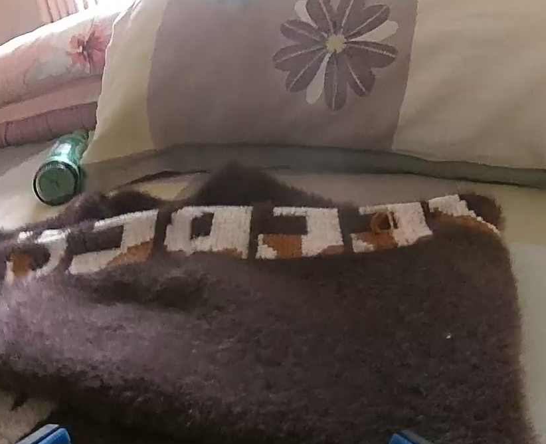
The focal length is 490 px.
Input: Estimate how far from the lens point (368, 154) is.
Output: about 45.2 cm
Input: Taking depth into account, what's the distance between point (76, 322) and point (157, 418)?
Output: about 7.7 cm
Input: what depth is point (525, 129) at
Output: about 41.3 cm
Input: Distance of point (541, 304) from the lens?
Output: about 25.5 cm
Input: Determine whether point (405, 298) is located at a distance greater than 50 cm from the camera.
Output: nope
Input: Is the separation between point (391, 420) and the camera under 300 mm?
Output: yep
